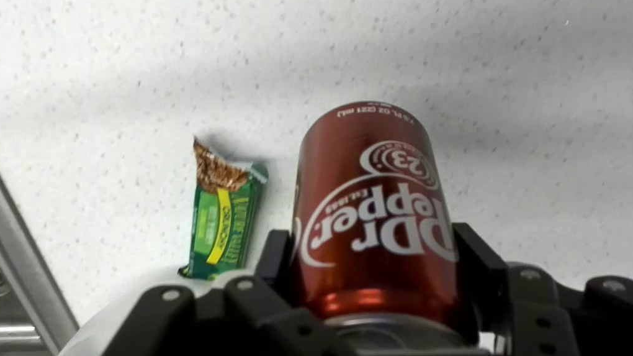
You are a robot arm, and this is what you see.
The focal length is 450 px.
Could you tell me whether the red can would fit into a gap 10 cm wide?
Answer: yes
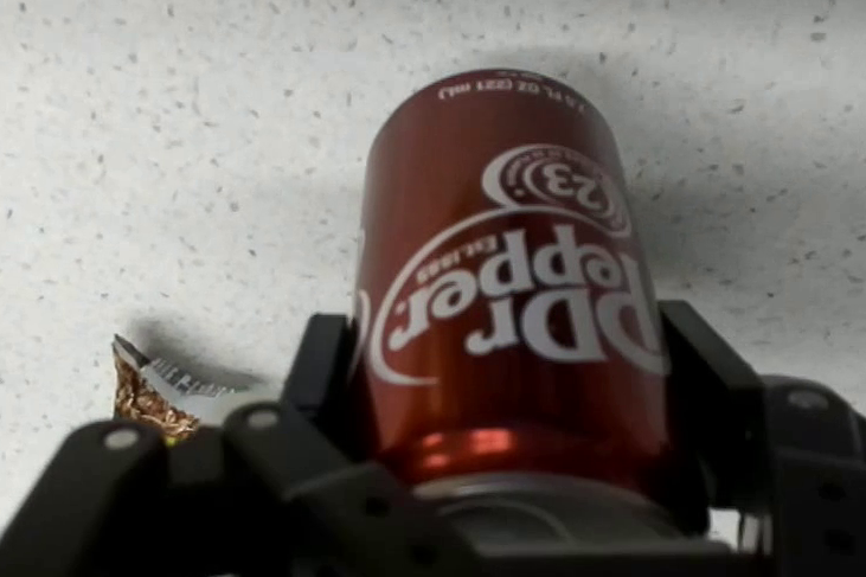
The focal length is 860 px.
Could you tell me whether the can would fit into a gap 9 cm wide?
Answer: yes
